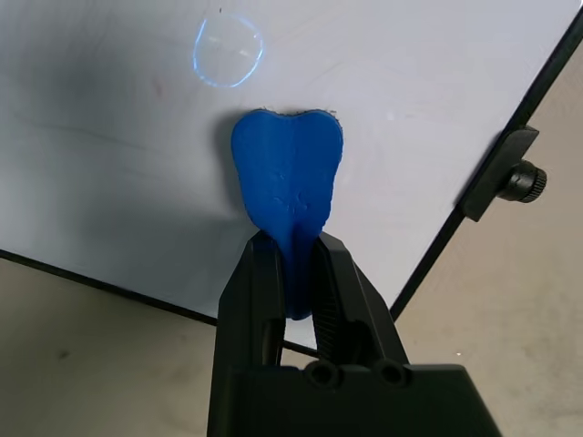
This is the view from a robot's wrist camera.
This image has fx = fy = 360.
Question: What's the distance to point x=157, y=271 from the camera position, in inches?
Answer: It's about 6.2 in away.

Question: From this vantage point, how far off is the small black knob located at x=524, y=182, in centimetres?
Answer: Looks like 13.9 cm.

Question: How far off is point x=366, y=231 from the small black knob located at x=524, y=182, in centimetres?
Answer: The distance is about 6.4 cm.

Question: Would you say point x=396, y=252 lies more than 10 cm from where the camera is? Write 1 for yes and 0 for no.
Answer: 1

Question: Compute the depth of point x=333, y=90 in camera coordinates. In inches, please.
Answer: Estimated at 5.0 in.

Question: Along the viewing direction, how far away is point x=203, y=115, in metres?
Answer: Approximately 0.130 m.

